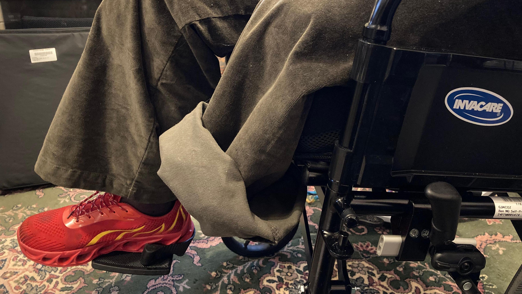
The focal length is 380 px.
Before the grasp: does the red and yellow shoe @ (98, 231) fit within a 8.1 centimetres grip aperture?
No.
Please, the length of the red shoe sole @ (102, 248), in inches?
Approx. 11.5 inches.
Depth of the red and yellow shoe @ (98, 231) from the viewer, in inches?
Approx. 26.5 inches.
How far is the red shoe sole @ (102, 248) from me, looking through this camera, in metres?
Approx. 0.685 metres.
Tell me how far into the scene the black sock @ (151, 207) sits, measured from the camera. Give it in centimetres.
Approx. 70.5 centimetres.
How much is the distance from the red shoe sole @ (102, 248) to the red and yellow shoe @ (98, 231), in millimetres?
Approx. 37 millimetres.
